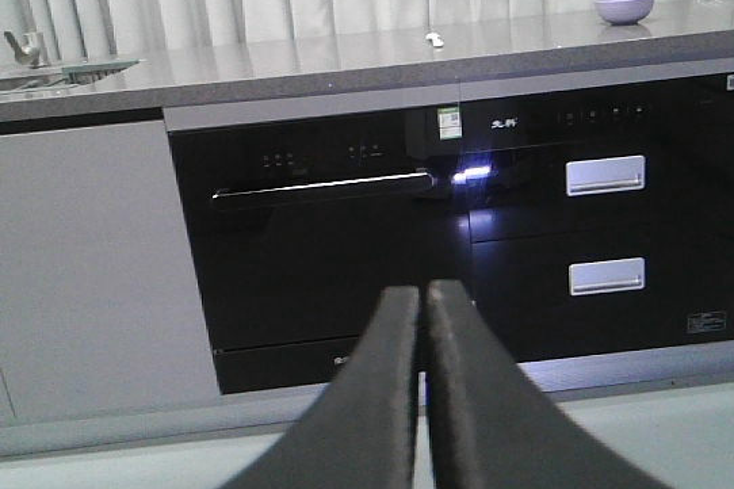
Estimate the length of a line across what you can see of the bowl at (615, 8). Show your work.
True size ≈ 11.4 cm
Opposite edges: (596, 8), (650, 8)
Size in pixels = 650 − 596 = 54 px
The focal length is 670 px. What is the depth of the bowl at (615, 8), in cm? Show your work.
Depth = focal length × true size ÷ size in pixels = 670 × 11.4 ÷ 54 = 141.4 cm
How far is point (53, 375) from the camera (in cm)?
146.1
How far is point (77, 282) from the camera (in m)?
1.395
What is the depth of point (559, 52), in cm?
129.8
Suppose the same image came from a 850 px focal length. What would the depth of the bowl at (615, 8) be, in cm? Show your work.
Depth = focal length × true size ÷ size in pixels = 850 × 11.4 ÷ 54 = 179.4 cm
